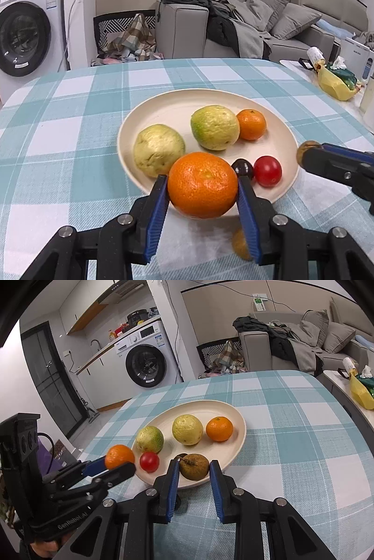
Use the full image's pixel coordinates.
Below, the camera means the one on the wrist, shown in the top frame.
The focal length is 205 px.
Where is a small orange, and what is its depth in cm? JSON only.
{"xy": [251, 124], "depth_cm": 23.0}
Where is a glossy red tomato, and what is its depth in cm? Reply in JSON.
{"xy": [268, 171], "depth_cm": 17.9}
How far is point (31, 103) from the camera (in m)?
0.266
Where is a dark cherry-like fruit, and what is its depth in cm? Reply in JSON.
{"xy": [243, 168], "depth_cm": 18.0}
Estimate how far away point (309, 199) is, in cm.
18.5
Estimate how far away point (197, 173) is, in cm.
10.2
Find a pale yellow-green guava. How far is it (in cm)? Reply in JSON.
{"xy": [158, 150], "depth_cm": 16.3}
